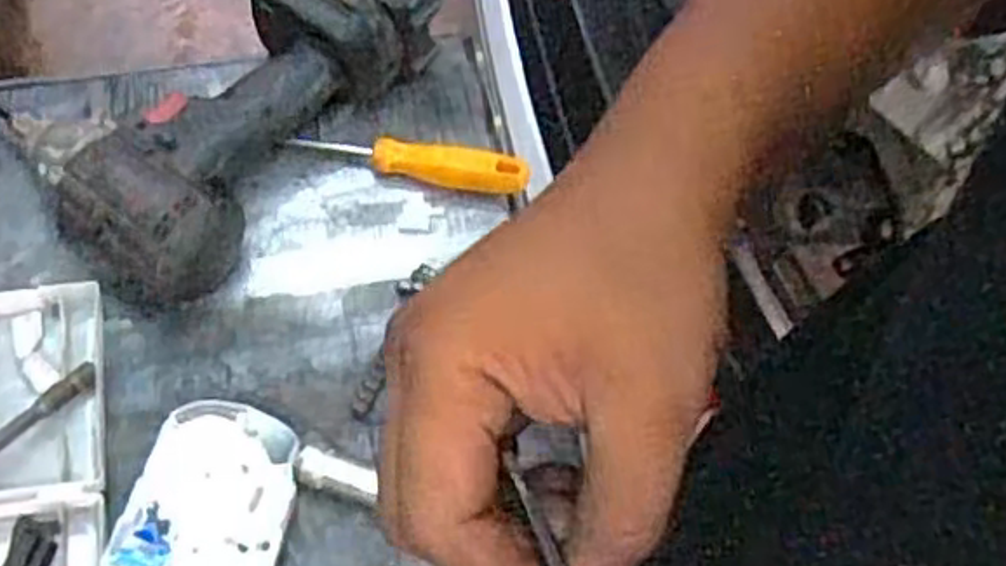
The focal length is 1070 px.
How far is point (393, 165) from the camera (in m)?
0.608
